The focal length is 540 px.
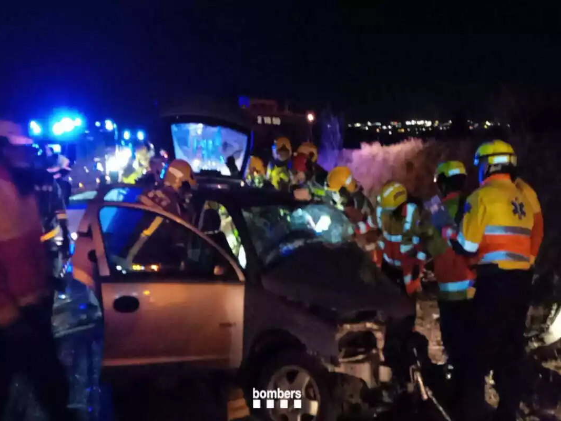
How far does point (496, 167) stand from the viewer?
424 centimetres

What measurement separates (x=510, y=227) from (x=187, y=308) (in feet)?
8.44

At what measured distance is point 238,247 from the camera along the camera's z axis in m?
4.43

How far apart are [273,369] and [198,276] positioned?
3.03 feet

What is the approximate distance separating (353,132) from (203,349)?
33.0 meters

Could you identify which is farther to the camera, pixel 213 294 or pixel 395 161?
pixel 395 161

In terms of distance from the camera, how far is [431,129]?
2774 centimetres

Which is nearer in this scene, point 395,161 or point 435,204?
point 435,204

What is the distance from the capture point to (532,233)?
4.47 meters

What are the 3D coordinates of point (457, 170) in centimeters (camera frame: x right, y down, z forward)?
(157, -35, 478)

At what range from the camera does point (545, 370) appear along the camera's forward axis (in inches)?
226

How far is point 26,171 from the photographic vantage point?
3.58m

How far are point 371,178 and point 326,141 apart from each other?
9.36 m

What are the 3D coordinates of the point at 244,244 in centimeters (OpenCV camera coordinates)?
(-29, 28, 439)

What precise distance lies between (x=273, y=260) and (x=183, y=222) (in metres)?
0.79

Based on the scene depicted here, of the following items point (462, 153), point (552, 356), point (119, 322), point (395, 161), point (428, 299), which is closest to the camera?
point (119, 322)

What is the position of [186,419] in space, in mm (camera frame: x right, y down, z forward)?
(-763, 1700, 4432)

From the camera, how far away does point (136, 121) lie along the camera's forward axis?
52.1 feet

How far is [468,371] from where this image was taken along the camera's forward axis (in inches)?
180

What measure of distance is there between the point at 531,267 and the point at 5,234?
4001 mm

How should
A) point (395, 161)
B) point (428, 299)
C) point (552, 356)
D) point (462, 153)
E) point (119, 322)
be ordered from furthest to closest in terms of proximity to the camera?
1. point (395, 161)
2. point (462, 153)
3. point (428, 299)
4. point (552, 356)
5. point (119, 322)

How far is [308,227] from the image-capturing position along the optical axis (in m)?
5.06

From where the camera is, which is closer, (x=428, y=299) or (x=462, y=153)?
(x=428, y=299)
